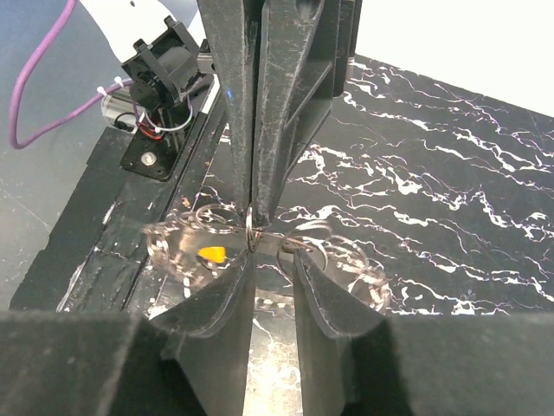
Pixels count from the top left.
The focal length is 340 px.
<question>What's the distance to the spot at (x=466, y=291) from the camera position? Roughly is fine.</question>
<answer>About 18 in.</answer>
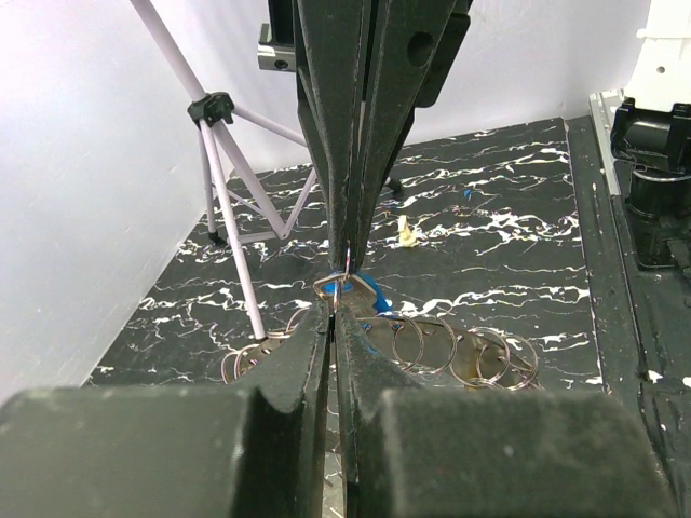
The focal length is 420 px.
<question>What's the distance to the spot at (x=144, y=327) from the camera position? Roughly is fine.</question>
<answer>About 28 in.</answer>
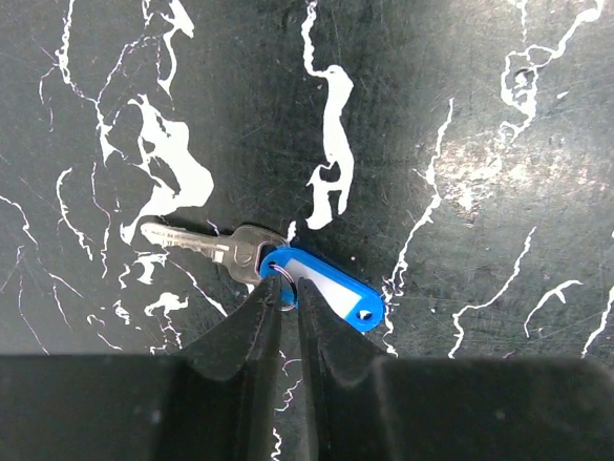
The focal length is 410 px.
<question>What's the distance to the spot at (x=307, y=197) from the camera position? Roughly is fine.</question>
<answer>About 5 in.</answer>
